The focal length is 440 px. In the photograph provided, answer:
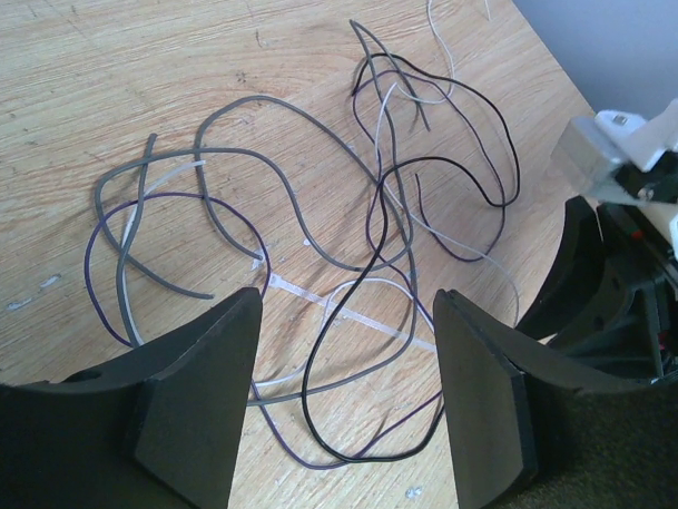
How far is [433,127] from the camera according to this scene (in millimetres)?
390

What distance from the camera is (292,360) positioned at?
0.828 feet

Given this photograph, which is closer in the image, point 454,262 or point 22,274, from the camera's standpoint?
point 22,274

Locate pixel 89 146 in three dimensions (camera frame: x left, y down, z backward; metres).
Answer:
(0.134, -0.058, -0.234)

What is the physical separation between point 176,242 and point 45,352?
0.263 ft

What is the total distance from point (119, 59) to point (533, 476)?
0.961 ft

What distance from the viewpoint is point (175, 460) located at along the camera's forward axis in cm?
7.8

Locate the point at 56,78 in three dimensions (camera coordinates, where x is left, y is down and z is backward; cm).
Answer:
(15.5, -9.6, -23.7)

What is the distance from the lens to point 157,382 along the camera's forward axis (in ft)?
0.233

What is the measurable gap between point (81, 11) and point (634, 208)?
1.092 ft

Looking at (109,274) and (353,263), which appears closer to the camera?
(109,274)

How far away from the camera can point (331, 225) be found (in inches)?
11.73

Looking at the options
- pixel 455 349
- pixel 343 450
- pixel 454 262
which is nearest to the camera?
pixel 455 349

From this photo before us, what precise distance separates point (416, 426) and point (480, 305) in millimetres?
115

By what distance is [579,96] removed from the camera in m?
0.571

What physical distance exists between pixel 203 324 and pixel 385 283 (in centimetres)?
20.9

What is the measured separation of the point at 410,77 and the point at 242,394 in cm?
35.2

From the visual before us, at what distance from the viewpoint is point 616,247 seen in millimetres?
238

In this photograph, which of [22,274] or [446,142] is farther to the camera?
[446,142]

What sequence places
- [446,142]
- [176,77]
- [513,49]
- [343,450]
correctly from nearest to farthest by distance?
[343,450] → [176,77] → [446,142] → [513,49]

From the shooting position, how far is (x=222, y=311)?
0.386 ft

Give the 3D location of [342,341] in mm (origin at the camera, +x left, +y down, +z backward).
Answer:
(-2, 54, -273)

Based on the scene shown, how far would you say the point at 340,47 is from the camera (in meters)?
0.362
